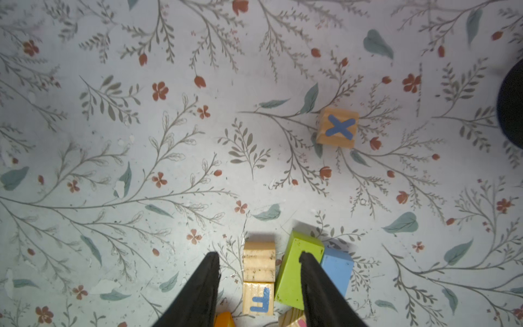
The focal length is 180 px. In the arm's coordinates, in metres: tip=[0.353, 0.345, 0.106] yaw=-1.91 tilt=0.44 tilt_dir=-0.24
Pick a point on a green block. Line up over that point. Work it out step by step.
Green block: at (287, 295)
Spot straight below the gripper: (262, 211)
Error right in the image ≈ 0.025 m
Error up in the image ≈ -0.071 m
Image right, in the arm's axes = (cos(yaw), sin(yaw)) = (cos(-1.91), sin(-1.91)) = (-0.333, -0.943)
Image up, in the arm's axes = (-sin(yaw), cos(yaw)) = (0.943, -0.333)
Move = error right · image right + error up · image up = 0.025 · (-0.333, -0.943) + (-0.071) · (0.943, -0.333) = (-0.075, 0.000) m
New position = tip + move = (0.353, 0.345) + (-0.075, 0.000) = (0.278, 0.345) m
Distance to move = √((-0.075)² + 0.000²) = 0.075 m
Already lined up (within 0.02 m)? 0.075 ≥ 0.02, so no
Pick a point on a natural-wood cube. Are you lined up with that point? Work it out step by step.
Natural-wood cube: at (258, 251)
Spot straight below the gripper: (262, 211)
Error right in the image ≈ -0.002 m
Error up in the image ≈ -0.030 m
Image right, in the arm's axes = (cos(yaw), sin(yaw)) = (cos(-1.91), sin(-1.91)) = (-0.333, -0.943)
Image up, in the arm's axes = (-sin(yaw), cos(yaw)) = (0.943, -0.333)
Move = error right · image right + error up · image up = -0.002 · (-0.333, -0.943) + (-0.030) · (0.943, -0.333) = (-0.028, 0.012) m
New position = tip + move = (0.353, 0.345) + (-0.028, 0.012) = (0.325, 0.357) m
Distance to move = √((-0.028)² + 0.012²) = 0.030 m
Lined up (within 0.02 m)? 0.030 ≥ 0.02, so no
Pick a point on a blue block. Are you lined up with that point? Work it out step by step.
Blue block: at (336, 261)
Spot straight below the gripper: (262, 211)
Error right in the image ≈ 0.069 m
Error up in the image ≈ -0.039 m
Image right, in the arm's axes = (cos(yaw), sin(yaw)) = (cos(-1.91), sin(-1.91)) = (-0.333, -0.943)
Image up, in the arm's axes = (-sin(yaw), cos(yaw)) = (0.943, -0.333)
Move = error right · image right + error up · image up = 0.069 · (-0.333, -0.943) + (-0.039) · (0.943, -0.333) = (-0.060, -0.052) m
New position = tip + move = (0.353, 0.345) + (-0.060, -0.052) = (0.293, 0.293) m
Distance to move = √((-0.060)² + (-0.052)²) = 0.079 m
Lined up (within 0.02 m)? 0.079 ≥ 0.02, so no
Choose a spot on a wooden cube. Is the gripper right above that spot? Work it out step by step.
Wooden cube: at (338, 120)
Spot straight below the gripper: (262, 211)
Error right in the image ≈ 0.067 m
Error up in the image ≈ 0.081 m
Image right, in the arm's axes = (cos(yaw), sin(yaw)) = (cos(-1.91), sin(-1.91)) = (-0.333, -0.943)
Image up, in the arm's axes = (-sin(yaw), cos(yaw)) = (0.943, -0.333)
Move = error right · image right + error up · image up = 0.067 · (-0.333, -0.943) + 0.081 · (0.943, -0.333) = (0.054, -0.090) m
New position = tip + move = (0.353, 0.345) + (0.054, -0.090) = (0.407, 0.255) m
Distance to move = √(0.054² + (-0.090)²) = 0.105 m
Lined up (within 0.02 m)? 0.105 ≥ 0.02, so no
